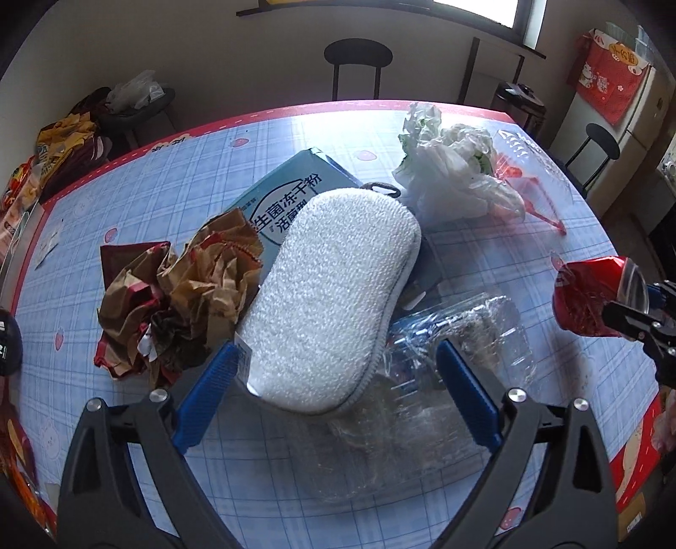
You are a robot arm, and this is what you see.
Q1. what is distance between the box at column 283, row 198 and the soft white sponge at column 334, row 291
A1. About 10.5 cm, straight-line.

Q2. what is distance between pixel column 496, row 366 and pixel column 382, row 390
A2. About 7.6 cm, straight-line.

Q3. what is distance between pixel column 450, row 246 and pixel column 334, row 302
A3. About 15.2 cm, straight-line.

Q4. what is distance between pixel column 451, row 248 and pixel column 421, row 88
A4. About 120.8 cm, straight-line.

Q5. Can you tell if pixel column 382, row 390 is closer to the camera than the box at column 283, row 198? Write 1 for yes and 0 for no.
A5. 1

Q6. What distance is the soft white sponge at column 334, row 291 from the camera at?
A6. It's roughly 14.2 cm from the lens.

